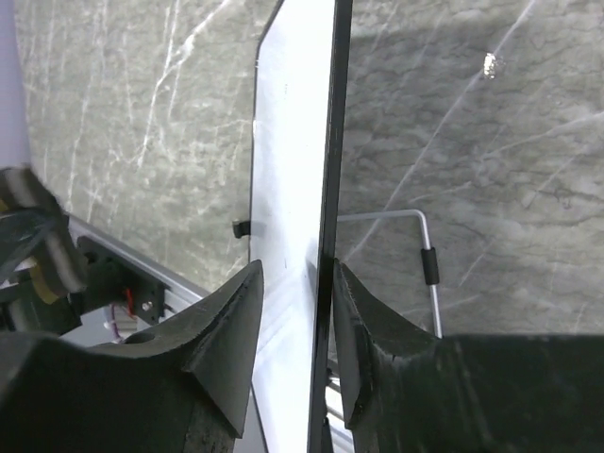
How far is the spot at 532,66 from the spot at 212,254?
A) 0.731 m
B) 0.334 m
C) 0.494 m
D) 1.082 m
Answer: B) 0.334 m
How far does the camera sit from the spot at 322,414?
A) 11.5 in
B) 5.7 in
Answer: B) 5.7 in
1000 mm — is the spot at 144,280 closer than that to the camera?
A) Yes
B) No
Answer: A) Yes
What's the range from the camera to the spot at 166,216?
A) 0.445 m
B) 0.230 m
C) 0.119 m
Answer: A) 0.445 m
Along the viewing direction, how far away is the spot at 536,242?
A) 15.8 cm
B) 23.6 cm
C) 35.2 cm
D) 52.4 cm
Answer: B) 23.6 cm
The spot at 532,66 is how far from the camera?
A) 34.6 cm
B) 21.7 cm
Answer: B) 21.7 cm
